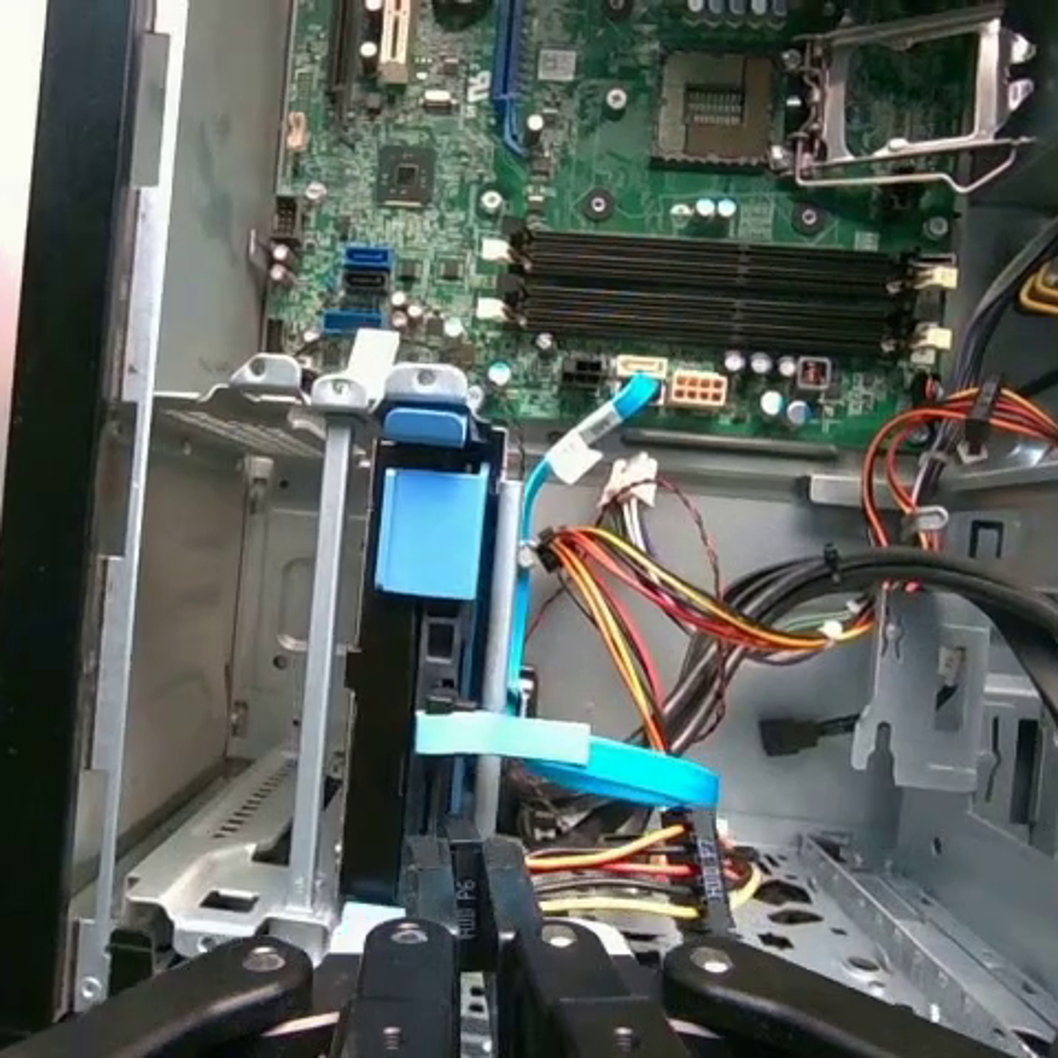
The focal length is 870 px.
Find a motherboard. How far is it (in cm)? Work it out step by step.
Pixel: (543, 188)
Opposite edges: (277, 209), (953, 225)
Apparent span = √((953 − 277)² + (225 − 209)²) = 676 px
Real span ≈ 24.1 cm
Distance from the camera = focal length × real span ÷ apparent span = 870 × 24.1 ÷ 676 = 31.0 cm
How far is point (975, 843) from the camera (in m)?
0.262
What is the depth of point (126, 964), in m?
0.177
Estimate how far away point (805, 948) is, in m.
0.239
